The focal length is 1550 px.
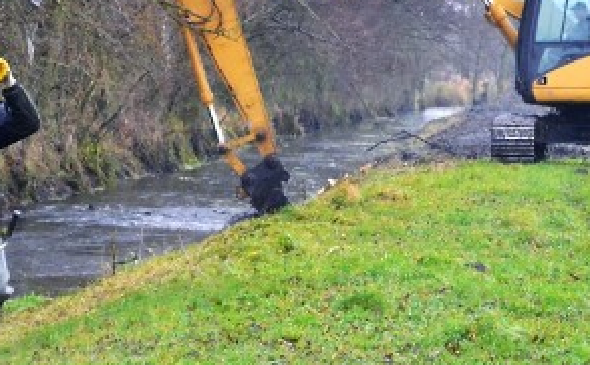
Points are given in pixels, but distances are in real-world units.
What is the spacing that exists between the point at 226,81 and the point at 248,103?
44 cm

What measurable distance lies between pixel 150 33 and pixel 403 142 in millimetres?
14837

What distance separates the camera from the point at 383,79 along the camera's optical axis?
56816mm

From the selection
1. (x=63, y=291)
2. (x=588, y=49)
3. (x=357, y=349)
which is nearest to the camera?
(x=357, y=349)

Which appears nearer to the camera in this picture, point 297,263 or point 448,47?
point 297,263

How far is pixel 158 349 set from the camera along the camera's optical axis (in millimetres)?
10774

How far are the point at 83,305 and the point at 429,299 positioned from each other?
157 inches

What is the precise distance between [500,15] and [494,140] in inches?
93.1

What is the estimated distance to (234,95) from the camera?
2100 centimetres

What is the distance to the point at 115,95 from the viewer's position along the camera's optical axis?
3123cm

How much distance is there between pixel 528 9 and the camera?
927 inches

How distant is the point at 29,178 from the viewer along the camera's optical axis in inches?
1074

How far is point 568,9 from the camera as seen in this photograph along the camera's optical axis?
922 inches

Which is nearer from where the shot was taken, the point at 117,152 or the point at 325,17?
the point at 117,152

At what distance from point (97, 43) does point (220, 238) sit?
6.57m

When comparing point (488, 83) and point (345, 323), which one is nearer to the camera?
point (345, 323)

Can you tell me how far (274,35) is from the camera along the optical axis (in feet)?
131

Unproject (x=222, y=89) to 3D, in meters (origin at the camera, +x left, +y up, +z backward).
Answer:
(1.73, 2.22, -36.99)

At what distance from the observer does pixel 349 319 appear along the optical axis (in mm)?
11515

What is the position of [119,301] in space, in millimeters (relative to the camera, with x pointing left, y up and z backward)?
(1565, -1063, -13792)

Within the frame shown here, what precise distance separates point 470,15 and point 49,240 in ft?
123

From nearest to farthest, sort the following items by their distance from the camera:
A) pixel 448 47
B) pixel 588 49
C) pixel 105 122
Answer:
pixel 588 49
pixel 105 122
pixel 448 47

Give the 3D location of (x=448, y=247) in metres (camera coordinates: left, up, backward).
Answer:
(-1.45, -0.61, -14.84)
